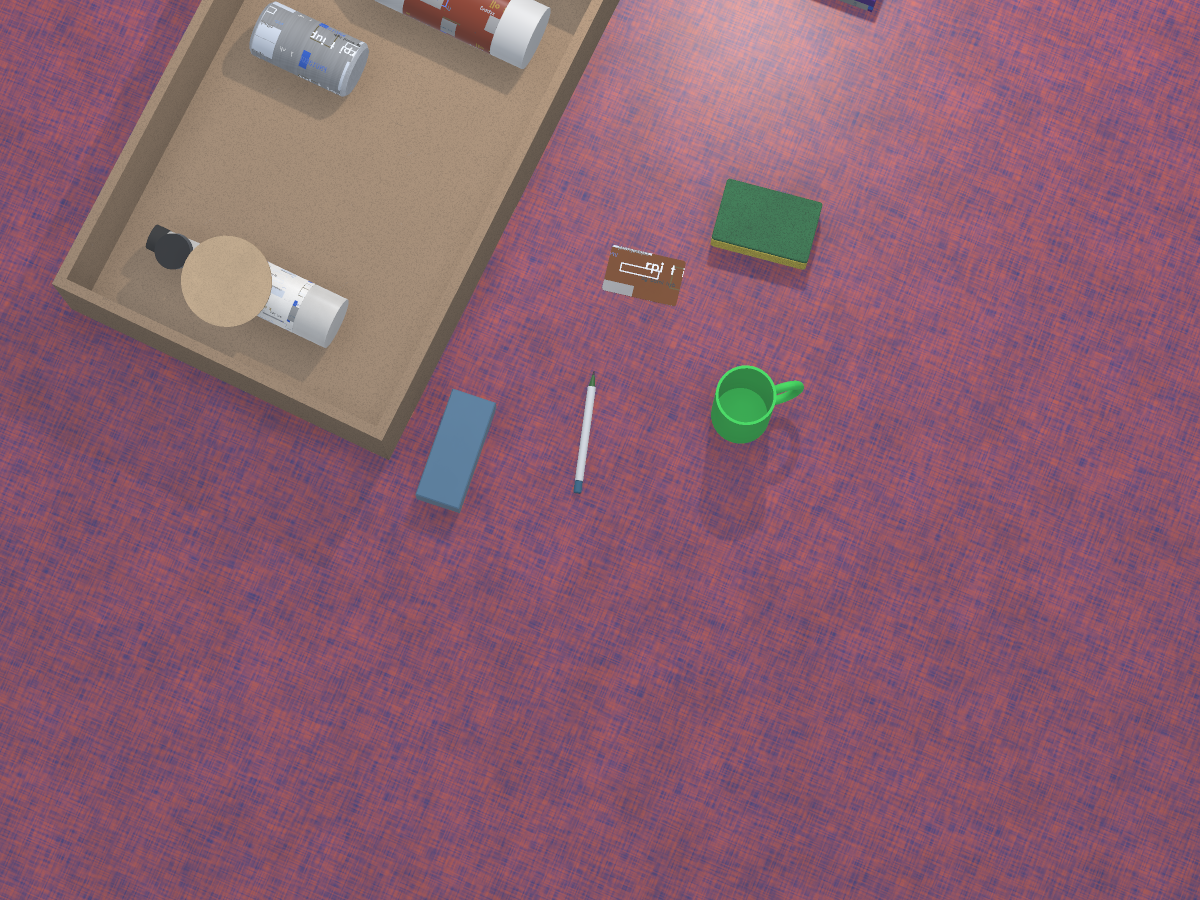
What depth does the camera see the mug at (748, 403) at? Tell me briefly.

The range from the camera to the mug at (748, 403) is 3.20 m.

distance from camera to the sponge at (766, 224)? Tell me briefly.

The distance from the camera to the sponge at (766, 224) is 3.20 m.

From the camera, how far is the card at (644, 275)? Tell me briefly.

From where the picture was taken, the card at (644, 275) is about 3.23 m away.

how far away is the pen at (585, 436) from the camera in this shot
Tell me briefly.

The pen at (585, 436) has a depth from the camera of 3.19 m.

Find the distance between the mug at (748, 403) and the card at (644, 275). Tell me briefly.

As the crow flies, the mug at (748, 403) to the card at (644, 275) is 0.19 m.

